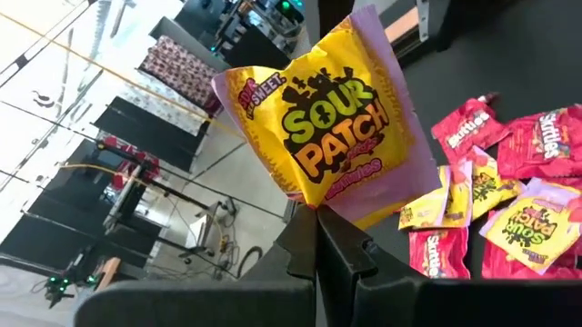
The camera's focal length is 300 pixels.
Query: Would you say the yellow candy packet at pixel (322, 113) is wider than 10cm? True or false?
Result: False
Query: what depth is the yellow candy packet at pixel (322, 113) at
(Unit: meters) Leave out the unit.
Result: 0.102
